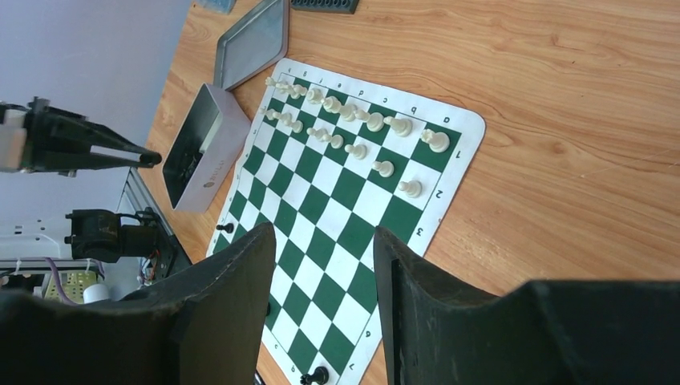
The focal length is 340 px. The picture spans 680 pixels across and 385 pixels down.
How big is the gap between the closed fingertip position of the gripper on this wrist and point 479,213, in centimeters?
17.2

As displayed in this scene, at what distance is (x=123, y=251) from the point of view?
2.084 ft

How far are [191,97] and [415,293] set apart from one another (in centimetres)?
73.7

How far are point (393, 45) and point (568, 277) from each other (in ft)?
0.87

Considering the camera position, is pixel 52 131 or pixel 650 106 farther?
pixel 52 131

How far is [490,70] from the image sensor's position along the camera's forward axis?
0.28 metres

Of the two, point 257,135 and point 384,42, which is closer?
point 384,42

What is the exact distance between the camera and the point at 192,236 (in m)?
0.61

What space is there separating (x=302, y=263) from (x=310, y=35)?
29.8 centimetres

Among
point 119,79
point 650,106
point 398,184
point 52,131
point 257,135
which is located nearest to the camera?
point 650,106

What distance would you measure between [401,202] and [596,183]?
0.15 metres

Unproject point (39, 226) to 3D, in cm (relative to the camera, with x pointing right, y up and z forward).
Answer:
(-48.1, -5.8, 55.1)

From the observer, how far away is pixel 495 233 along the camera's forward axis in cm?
26.3

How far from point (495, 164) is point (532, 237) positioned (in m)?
0.06

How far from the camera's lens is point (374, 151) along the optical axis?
1.159 feet

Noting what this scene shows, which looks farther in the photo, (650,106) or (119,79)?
(119,79)

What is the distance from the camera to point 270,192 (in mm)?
460

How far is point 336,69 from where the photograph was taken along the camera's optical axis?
1.356 feet

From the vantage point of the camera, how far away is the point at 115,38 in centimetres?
75.3

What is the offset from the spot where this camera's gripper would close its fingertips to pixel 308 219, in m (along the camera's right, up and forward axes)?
(-0.027, -0.016, 0.254)

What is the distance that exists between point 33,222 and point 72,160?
0.27 m

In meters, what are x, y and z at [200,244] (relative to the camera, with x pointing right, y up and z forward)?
(-0.231, -0.091, 0.580)

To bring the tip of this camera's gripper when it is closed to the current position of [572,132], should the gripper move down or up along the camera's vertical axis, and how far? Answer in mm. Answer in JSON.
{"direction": "up", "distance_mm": 58}

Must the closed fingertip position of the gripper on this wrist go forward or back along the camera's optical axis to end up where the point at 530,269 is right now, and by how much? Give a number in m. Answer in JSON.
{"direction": "forward", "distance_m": 0.093}

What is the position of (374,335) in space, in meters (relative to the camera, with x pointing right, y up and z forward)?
(0.036, -0.135, 0.319)

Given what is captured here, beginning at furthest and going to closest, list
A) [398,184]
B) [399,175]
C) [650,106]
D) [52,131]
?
[52,131]
[399,175]
[398,184]
[650,106]

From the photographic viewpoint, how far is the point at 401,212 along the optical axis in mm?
320
